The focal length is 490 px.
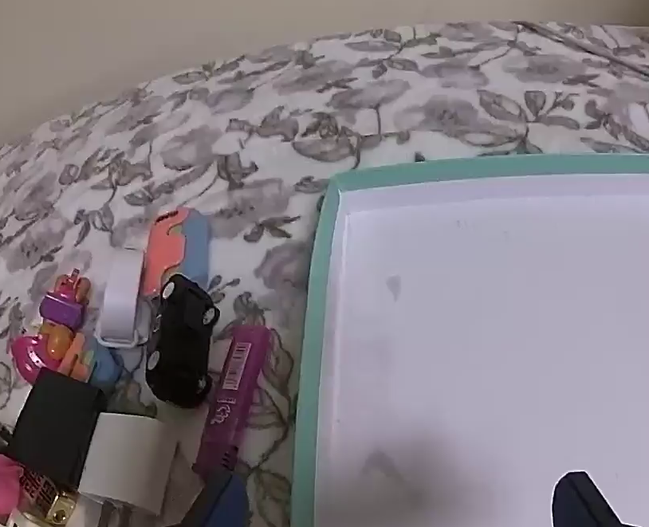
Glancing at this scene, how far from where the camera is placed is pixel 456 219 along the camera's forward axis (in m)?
0.273

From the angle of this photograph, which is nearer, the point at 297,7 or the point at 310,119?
the point at 310,119

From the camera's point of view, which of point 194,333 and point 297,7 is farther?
point 297,7

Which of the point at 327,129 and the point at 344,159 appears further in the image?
the point at 327,129

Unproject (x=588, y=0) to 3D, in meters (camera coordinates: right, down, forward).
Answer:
(0.286, -0.326, 0.454)

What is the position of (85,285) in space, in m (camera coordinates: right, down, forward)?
(-0.162, 0.009, 0.304)

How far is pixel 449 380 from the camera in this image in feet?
0.684

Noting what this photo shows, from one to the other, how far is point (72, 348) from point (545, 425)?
0.256 metres

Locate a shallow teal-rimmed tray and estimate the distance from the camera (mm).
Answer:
(320, 314), 224 mm

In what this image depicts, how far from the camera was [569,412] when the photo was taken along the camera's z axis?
18.2 cm

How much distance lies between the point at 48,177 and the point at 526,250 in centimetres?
49.0

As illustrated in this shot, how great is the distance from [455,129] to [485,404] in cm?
21.2

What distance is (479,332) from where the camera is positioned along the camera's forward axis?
0.724 feet

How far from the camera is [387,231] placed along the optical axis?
280 millimetres

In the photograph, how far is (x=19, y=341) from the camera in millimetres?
255

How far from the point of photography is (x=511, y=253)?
24.7 centimetres

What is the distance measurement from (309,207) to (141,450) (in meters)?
0.180

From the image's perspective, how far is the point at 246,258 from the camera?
11.74 inches
